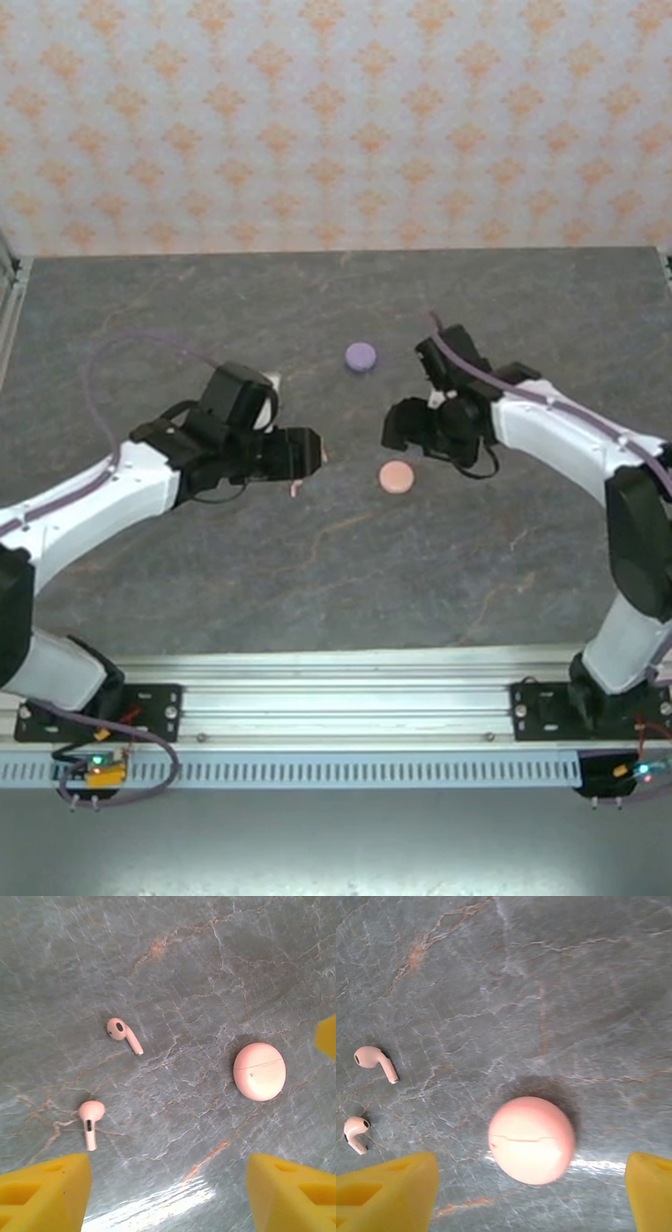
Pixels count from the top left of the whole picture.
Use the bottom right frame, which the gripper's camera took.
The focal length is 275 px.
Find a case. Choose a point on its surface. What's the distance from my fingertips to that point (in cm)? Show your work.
Where the fingertips would meet: pixel (531, 1164), depth ≈ 9.3 cm
Case: pixel (531, 1139), depth ≈ 14.1 cm
Forward = object depth - fingertip depth = 14.1 - 9.3 = 4.8 cm
Right of the fingertips ≈ 0.0 cm
Down from the fingertips ≈ 0.5 cm
Distance = √(forward² + right² + down²) = √(4.8² + 0.0² + 0.5²) = 4.8 cm
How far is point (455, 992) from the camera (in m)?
0.166
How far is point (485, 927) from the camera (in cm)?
15.2
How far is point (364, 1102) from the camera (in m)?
0.210
